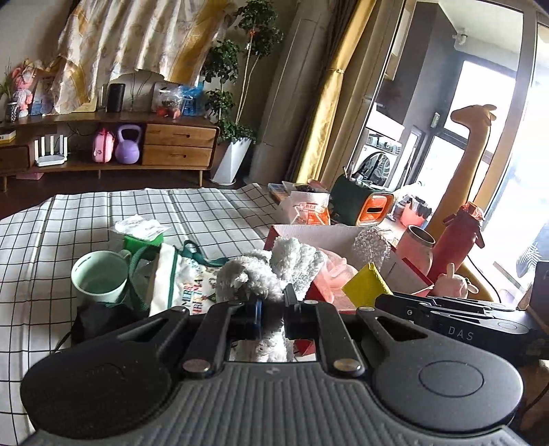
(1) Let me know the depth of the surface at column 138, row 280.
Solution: ~31.4 cm
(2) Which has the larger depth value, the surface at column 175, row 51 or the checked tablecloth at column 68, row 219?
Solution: the surface at column 175, row 51
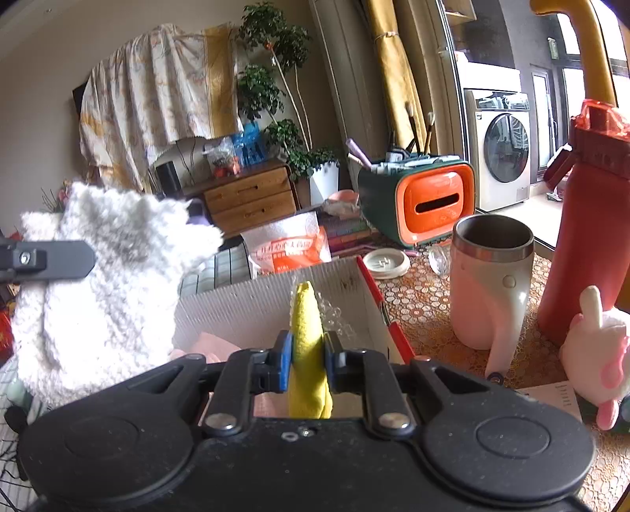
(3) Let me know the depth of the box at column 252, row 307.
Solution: ~32.7 cm
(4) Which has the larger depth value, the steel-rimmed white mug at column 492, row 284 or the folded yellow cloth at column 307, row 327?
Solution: the steel-rimmed white mug
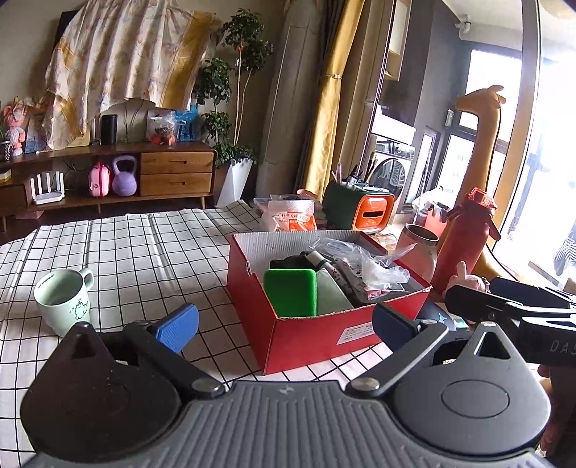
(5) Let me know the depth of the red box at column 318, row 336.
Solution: ~31.7 cm
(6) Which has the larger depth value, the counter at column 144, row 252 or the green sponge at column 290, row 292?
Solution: the counter
